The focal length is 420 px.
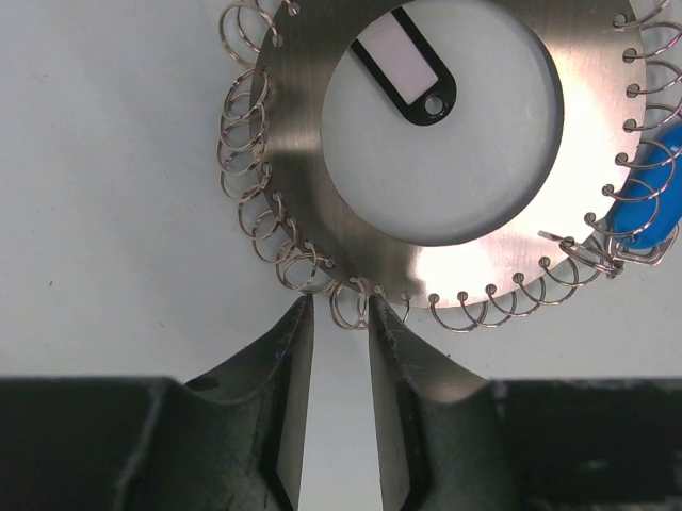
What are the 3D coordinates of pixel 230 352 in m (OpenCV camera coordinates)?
(-0.053, 0.044, 0.193)

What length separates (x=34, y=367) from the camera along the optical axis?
0.206m

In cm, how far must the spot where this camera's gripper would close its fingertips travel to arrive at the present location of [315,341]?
4.3

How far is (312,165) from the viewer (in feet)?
0.527

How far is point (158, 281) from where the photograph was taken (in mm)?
185

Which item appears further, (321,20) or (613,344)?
(613,344)

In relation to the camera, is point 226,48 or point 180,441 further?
point 226,48

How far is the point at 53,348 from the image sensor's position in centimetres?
20.1

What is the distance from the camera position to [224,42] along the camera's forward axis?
0.502 ft

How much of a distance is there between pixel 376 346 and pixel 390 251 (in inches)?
2.05

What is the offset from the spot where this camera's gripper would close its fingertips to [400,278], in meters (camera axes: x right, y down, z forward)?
(0.024, -0.010, 0.021)

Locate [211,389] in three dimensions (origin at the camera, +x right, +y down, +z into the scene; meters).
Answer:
(-0.023, 0.023, 0.073)

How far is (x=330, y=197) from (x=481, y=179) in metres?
0.058

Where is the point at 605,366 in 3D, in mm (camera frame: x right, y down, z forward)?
(113, 47, 179)

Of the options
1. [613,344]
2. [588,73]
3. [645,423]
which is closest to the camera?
[645,423]

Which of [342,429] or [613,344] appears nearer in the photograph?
[613,344]

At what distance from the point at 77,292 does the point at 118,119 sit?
0.082m

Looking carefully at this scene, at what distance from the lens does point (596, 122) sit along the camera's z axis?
147 millimetres

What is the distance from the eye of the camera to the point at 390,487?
89 millimetres

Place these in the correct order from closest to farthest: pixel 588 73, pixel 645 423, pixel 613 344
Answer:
pixel 645 423 → pixel 588 73 → pixel 613 344

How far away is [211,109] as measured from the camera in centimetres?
16.1

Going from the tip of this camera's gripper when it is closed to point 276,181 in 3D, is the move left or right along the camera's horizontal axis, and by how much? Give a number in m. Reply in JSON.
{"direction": "left", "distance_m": 0.025}

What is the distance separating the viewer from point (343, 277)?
0.171m

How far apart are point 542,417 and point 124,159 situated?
0.182 m

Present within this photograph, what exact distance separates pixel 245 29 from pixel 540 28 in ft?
0.342

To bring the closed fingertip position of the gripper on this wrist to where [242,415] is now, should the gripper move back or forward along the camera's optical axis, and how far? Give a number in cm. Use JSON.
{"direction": "back", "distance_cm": 9.9}

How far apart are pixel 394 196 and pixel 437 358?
85 millimetres
